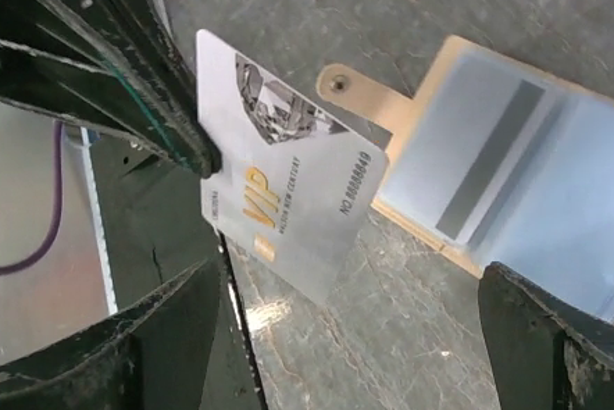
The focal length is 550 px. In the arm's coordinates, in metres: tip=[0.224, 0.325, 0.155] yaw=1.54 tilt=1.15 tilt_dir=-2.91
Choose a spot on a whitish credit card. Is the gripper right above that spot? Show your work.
Whitish credit card: at (291, 193)
Spot straight below the gripper: (491, 290)
Error right in the picture ≈ -0.012 m
Error up in the picture ≈ 0.022 m
Picture right, in the arm's axes = (cos(yaw), sin(yaw)) = (cos(1.54), sin(1.54)) = (0.031, 1.000)
Picture up, in the arm's axes = (-sin(yaw), cos(yaw)) = (-1.000, 0.031)
Move = error right · picture right + error up · picture up = -0.012 · (0.031, 1.000) + 0.022 · (-1.000, 0.031) = (-0.022, -0.011) m
Goal = tip + move = (0.224, 0.325) + (-0.022, -0.011) = (0.202, 0.314) m
Distance to move = √((-0.022)² + (-0.011)²) = 0.025 m
Lined up (within 0.02 m)? 0.025 ≥ 0.02, so no
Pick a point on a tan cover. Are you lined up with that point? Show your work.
Tan cover: at (374, 102)
Spot straight below the gripper: (491, 290)
Error right in the picture ≈ -0.063 m
Error up in the picture ≈ 0.112 m
Picture right, in the arm's axes = (cos(yaw), sin(yaw)) = (cos(1.54), sin(1.54)) = (0.031, 1.000)
Picture up, in the arm's axes = (-sin(yaw), cos(yaw)) = (-1.000, 0.031)
Move = error right · picture right + error up · picture up = -0.063 · (0.031, 1.000) + 0.112 · (-1.000, 0.031) = (-0.114, -0.060) m
Goal = tip + move = (0.224, 0.325) + (-0.114, -0.060) = (0.110, 0.265) m
Distance to move = √((-0.114)² + (-0.060)²) = 0.129 m
Lined up (within 0.02 m)? 0.129 ≥ 0.02, so no
